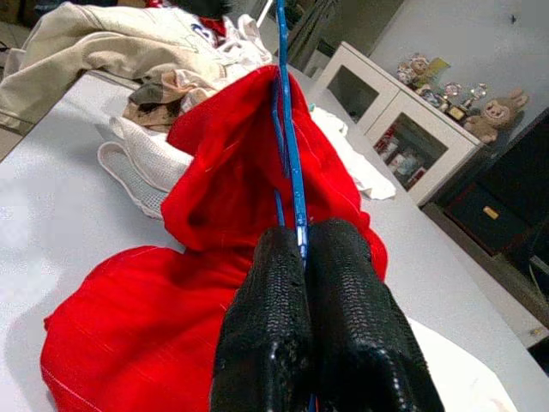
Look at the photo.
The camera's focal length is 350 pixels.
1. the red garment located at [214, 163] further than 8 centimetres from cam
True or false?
true
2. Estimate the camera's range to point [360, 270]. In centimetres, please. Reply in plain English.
Point [360, 270] appears at a camera distance of 6.9 centimetres.
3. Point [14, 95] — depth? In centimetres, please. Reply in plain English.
Relative to the camera, point [14, 95] sits at a depth of 42.8 centimetres.
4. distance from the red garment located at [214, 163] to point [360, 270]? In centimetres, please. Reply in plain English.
The segment joining the red garment located at [214, 163] and point [360, 270] has a length of 14.3 centimetres.
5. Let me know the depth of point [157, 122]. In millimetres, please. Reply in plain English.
Looking through the camera, point [157, 122] is about 410 millimetres away.
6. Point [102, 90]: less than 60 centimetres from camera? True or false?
true
